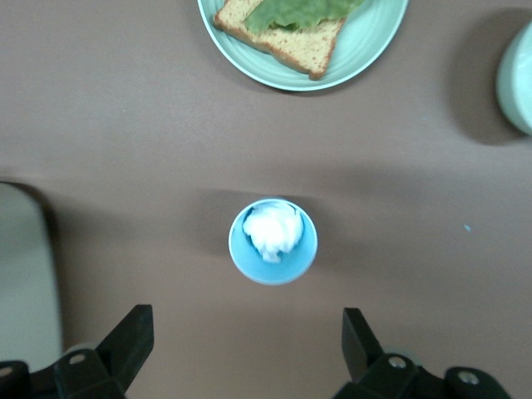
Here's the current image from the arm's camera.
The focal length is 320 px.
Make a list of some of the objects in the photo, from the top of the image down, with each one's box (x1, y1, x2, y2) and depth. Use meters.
1. bread slice: [214, 0, 345, 80]; 0.306 m
2. light green plate: [198, 0, 408, 91]; 0.316 m
3. small blue bowl: [229, 198, 318, 285]; 0.305 m
4. white cream dollop: [243, 202, 303, 263]; 0.318 m

